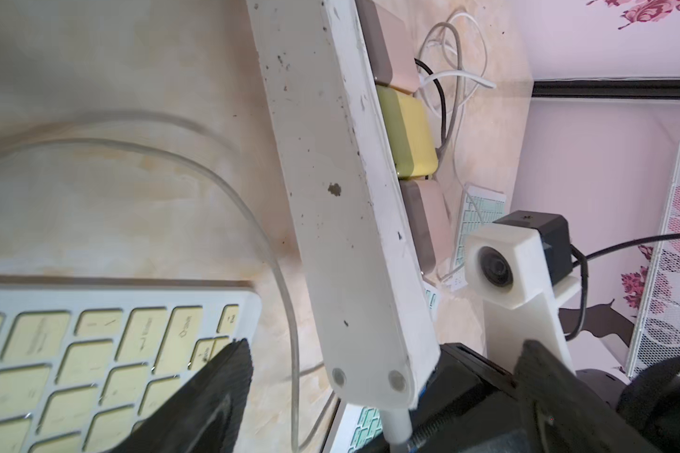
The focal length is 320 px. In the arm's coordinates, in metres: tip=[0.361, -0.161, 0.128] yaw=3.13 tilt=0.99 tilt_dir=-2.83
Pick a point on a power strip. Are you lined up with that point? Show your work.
Power strip: at (340, 166)
Where the gripper would land, going straight down: (194, 263)
Error right in the picture ≈ 0.015 m
Error up in the picture ≈ 0.051 m
Picture right, in the arm's axes = (cos(yaw), sin(yaw)) = (cos(3.13), sin(3.13)) = (-1.000, 0.012)
Picture up, in the arm's axes = (-sin(yaw), cos(yaw)) = (-0.012, -1.000)
Move = error right × picture right + error up × picture up = 0.015 × (-1.000, 0.012) + 0.051 × (-0.012, -1.000) = (-0.016, -0.051) m
New position = tip + move = (0.361, -0.161) + (-0.016, -0.051) = (0.345, -0.212) m
Length of the move = √((-0.016)² + (-0.051)²) = 0.053 m
Lined up (within 0.02 m)? 0.053 ≥ 0.02, so no
